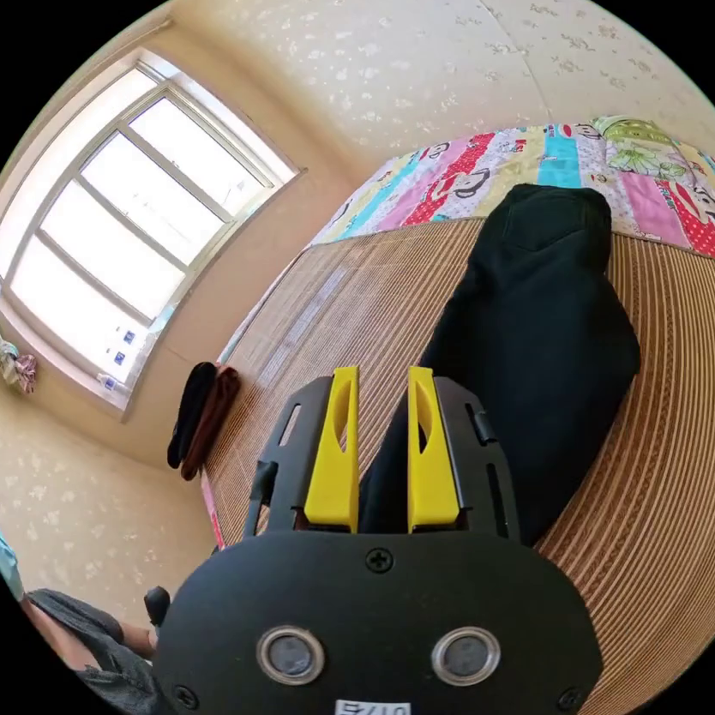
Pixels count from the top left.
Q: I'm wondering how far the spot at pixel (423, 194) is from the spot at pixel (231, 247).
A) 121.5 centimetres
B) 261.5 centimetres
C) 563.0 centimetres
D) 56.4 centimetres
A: A)
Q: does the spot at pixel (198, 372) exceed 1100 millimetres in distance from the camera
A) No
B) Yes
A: A)
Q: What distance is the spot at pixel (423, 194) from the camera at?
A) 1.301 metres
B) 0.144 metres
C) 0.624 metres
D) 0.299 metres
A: C)
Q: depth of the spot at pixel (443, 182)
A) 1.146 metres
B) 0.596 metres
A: B)
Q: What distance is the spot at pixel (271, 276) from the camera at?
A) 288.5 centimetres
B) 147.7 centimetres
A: B)
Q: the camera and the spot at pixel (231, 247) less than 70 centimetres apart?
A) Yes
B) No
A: B)
